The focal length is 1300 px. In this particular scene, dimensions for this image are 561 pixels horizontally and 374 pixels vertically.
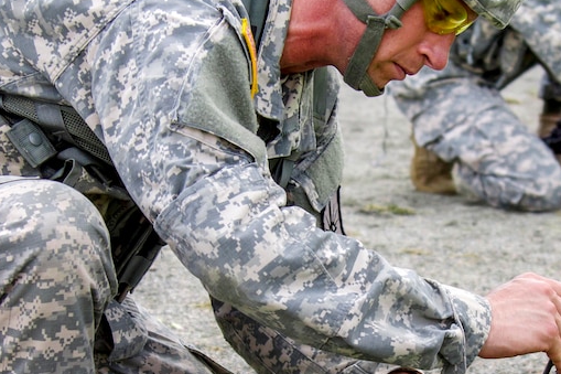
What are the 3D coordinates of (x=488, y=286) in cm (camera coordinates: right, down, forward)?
(81, 38, 498)

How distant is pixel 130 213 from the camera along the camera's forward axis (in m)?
2.87

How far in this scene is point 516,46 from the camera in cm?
651

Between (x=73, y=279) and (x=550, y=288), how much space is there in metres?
0.90

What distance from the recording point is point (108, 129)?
2.35 m

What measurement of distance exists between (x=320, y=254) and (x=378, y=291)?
13 cm

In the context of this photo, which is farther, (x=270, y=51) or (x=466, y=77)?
(x=466, y=77)

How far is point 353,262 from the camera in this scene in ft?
7.62

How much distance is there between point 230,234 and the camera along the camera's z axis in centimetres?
222

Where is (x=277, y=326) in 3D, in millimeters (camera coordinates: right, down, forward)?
(-6, 250, 2324)

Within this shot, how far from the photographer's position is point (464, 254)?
550 cm

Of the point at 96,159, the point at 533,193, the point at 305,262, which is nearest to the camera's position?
the point at 305,262

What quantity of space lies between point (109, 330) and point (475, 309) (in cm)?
92

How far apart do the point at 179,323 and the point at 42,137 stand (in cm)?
196

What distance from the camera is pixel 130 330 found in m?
2.98

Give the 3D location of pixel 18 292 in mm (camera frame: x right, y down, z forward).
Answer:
(-476, 192, 2362)

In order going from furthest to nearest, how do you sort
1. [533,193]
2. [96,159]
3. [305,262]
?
[533,193] > [96,159] > [305,262]

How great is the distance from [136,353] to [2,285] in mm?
707

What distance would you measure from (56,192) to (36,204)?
54 millimetres

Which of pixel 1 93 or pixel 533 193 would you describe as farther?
pixel 533 193

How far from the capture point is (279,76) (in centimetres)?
272

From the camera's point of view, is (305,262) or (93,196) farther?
(93,196)

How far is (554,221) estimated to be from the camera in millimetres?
6219
